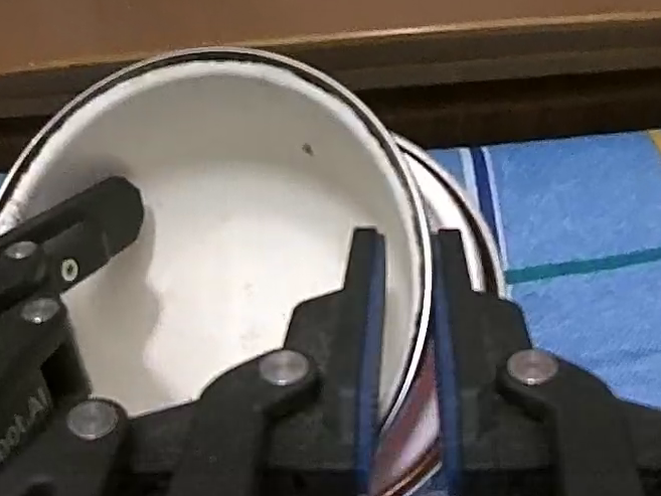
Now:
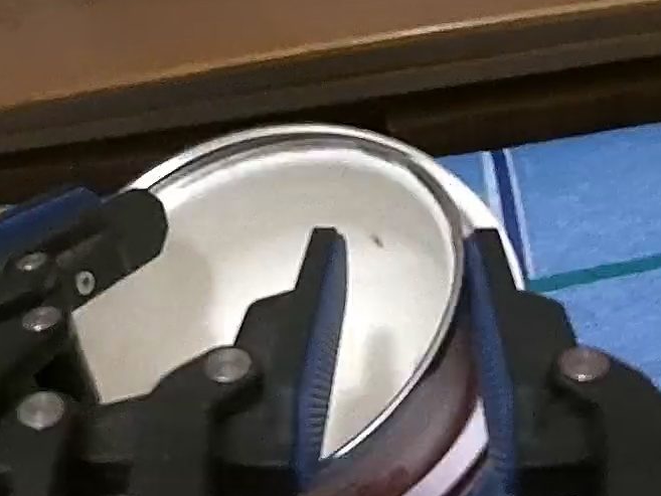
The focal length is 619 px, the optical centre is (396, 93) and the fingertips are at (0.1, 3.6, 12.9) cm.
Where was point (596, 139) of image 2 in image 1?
[574, 143]
